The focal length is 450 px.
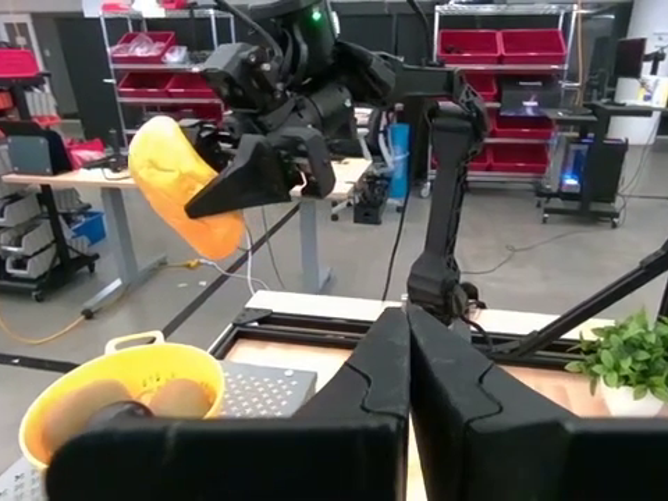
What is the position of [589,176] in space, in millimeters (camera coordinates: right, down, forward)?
(2168, -632, 3664)

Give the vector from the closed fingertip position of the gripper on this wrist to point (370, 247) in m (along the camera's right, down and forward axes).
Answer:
(0.268, -0.045, 3.305)

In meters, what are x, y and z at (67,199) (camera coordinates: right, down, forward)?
(-1.699, -0.324, 2.995)

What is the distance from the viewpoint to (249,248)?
10.844 feet

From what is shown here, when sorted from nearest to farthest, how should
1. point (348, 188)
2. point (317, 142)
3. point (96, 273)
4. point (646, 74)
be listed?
1. point (317, 142)
2. point (348, 188)
3. point (96, 273)
4. point (646, 74)

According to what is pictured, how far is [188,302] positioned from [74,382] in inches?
94.50

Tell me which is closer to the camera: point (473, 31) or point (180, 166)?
point (180, 166)

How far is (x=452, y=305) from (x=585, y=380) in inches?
9.53

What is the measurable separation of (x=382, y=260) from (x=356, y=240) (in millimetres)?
424

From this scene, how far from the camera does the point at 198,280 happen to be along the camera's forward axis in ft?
9.818

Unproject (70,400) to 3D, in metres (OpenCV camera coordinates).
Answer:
(-0.230, 0.131, 0.408)

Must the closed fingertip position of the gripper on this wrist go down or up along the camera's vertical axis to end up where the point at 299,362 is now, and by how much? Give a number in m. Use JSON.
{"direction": "down", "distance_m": 0.173}

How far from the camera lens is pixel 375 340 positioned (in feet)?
0.282

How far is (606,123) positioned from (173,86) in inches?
164.72

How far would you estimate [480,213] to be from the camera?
4060 millimetres

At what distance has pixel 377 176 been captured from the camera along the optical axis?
8.415ft

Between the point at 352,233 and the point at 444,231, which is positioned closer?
the point at 444,231

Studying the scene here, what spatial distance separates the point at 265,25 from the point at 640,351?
58.6 cm

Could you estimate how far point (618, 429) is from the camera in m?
0.033

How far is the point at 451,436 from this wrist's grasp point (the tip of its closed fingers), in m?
0.043

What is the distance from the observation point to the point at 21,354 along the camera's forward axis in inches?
90.11

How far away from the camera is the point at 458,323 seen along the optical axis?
0.798m

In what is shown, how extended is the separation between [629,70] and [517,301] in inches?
88.48

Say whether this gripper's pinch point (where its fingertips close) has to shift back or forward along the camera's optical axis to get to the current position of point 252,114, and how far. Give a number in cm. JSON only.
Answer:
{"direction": "forward", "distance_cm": 28.1}

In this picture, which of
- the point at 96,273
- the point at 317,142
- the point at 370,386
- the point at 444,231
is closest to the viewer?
the point at 370,386

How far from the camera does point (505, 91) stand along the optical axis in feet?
13.694

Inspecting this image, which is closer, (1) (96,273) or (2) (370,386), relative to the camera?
(2) (370,386)
